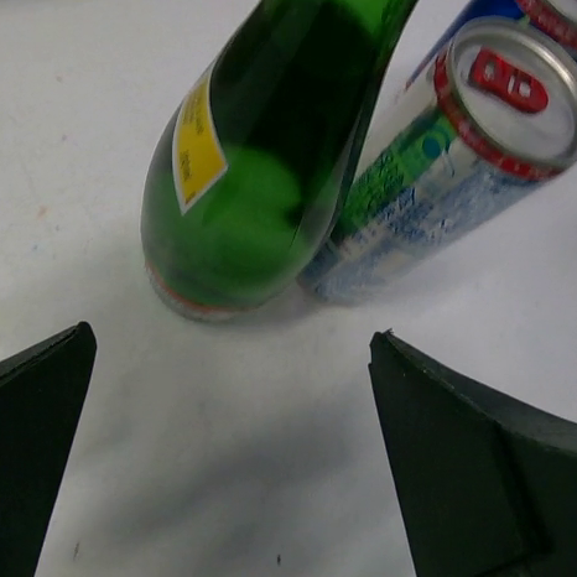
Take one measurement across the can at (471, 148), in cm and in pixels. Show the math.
Real span ≈ 13.5 cm
Endpoints: (334, 300), (561, 50)
Span in the image = √((561 − 334)² + (300 − 50)²) = 338 px
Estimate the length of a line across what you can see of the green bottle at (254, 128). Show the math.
Real span ≈ 5.1 cm
Endpoints: (183, 100), (355, 169)
Span in the image = √((355 − 183)² + (169 − 100)²) = 185 px
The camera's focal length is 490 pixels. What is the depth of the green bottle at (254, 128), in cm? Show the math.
Depth = focal length × real span ÷ span in the image = 490 × 5.1 ÷ 185 = 13.5 cm
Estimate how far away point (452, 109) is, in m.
0.135
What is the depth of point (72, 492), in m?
0.191
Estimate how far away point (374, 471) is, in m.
0.228
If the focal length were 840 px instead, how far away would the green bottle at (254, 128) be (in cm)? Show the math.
Depth = focal length × real span ÷ span in the image = 840 × 5.1 ÷ 185 = 23.2 cm
